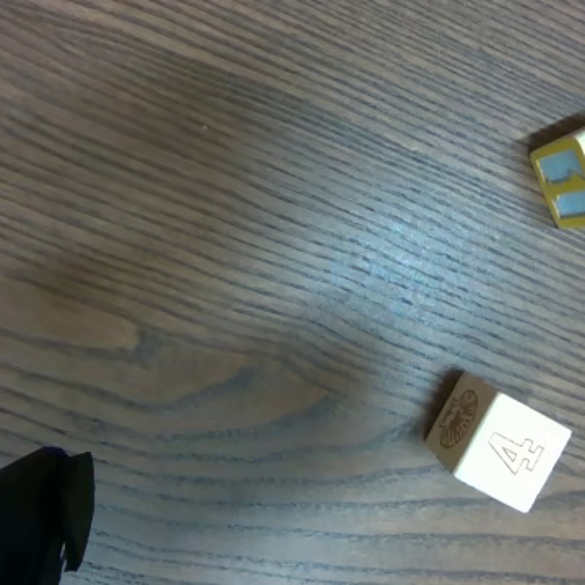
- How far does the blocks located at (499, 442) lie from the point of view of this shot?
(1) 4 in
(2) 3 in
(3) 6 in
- (3) 6 in
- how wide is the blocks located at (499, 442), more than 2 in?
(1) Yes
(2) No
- (2) No
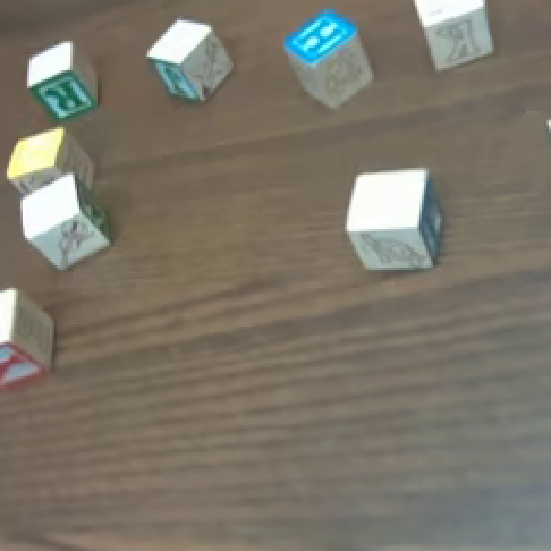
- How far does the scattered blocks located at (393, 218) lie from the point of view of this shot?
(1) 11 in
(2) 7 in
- (1) 11 in
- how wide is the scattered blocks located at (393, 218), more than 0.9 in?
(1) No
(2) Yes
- (2) Yes
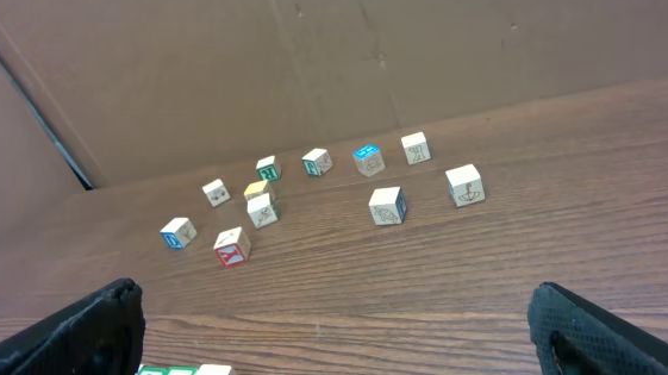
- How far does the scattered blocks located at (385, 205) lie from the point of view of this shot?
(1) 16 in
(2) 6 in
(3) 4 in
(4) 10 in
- (1) 16 in
